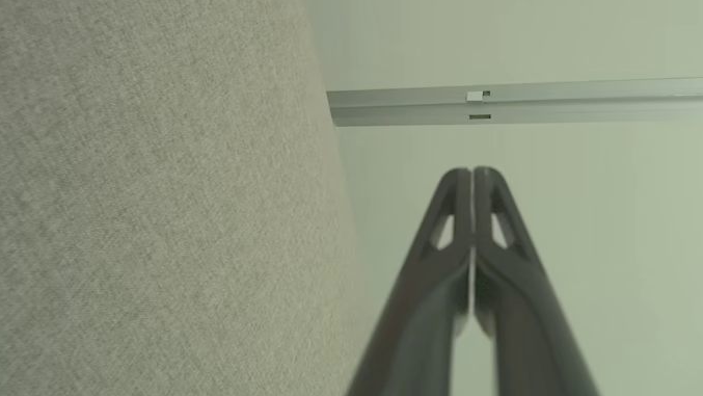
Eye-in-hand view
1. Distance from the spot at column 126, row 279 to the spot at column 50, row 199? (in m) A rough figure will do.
That's roughly 0.05 m.
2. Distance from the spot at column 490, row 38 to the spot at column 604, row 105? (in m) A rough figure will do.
That's roughly 0.21 m.
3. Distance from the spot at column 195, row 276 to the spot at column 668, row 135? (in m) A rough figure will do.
That's roughly 0.74 m.
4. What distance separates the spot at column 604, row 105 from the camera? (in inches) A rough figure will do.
Estimated at 28 in.
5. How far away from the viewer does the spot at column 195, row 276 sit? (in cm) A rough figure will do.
The camera is 26 cm from the spot at column 195, row 276.
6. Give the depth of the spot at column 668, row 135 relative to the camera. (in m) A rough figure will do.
Its depth is about 0.71 m.
